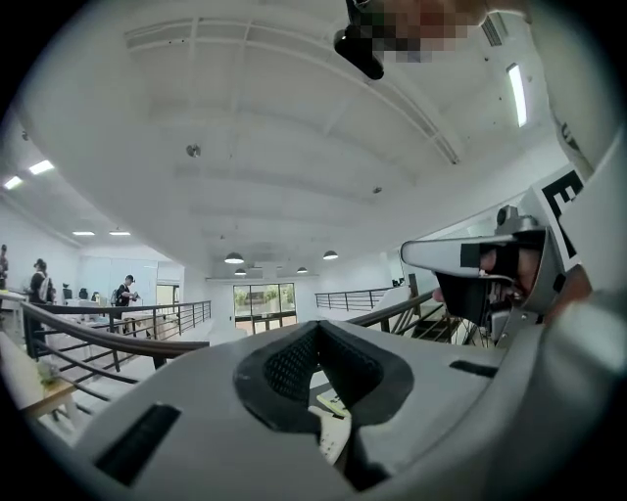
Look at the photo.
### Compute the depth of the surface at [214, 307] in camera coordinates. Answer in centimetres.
592.8 centimetres

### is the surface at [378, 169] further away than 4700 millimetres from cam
no

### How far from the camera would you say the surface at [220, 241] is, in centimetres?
524.5 centimetres

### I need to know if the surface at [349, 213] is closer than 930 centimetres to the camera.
yes

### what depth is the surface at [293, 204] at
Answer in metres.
4.217 metres

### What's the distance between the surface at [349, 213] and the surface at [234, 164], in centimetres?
379.0 centimetres

